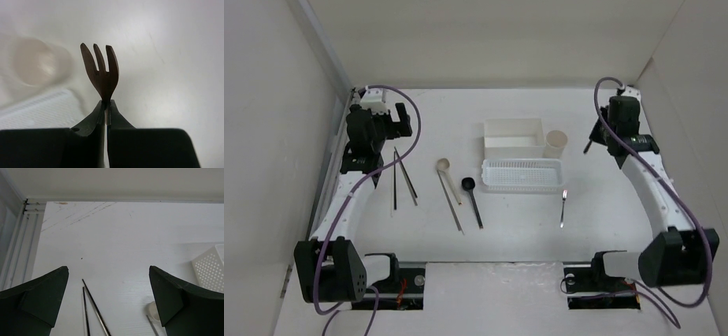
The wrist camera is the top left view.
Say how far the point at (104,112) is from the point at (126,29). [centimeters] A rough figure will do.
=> Roughly 21 cm.
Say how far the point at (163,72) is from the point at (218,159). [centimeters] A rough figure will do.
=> Roughly 24 cm.
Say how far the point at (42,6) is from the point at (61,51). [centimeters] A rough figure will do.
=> Roughly 9 cm.
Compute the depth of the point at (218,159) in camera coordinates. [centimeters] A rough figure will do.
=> 31 cm, roughly.
